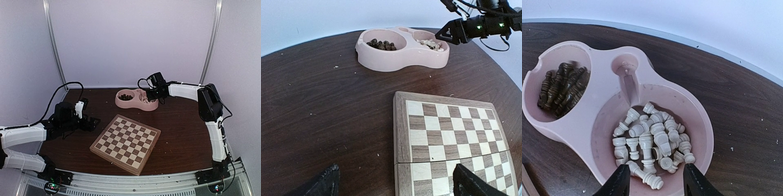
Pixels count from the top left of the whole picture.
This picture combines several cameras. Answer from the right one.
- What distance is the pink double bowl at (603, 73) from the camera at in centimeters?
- 15.6 centimeters
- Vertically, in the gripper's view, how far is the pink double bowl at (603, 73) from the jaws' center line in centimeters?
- 5.0 centimeters up
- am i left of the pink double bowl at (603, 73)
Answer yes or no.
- no
